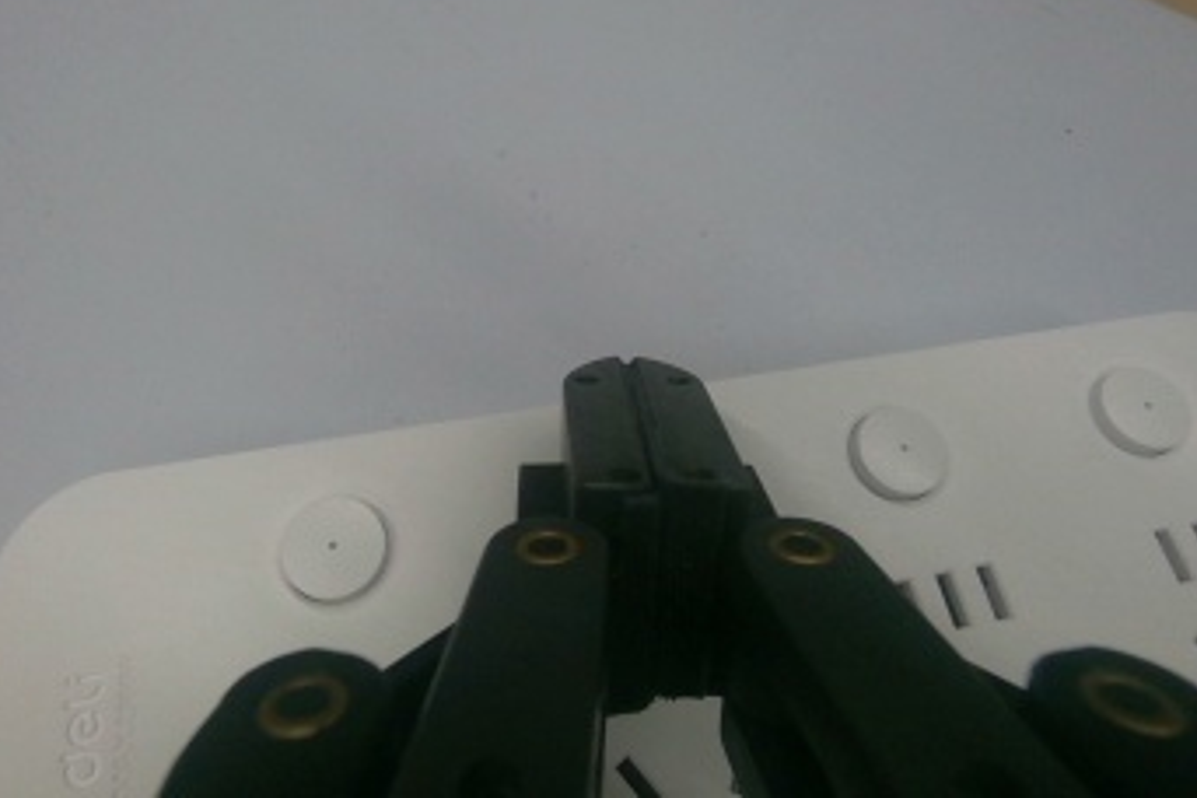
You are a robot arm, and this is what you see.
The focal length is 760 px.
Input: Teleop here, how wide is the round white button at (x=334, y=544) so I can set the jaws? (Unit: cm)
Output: 1.4 cm
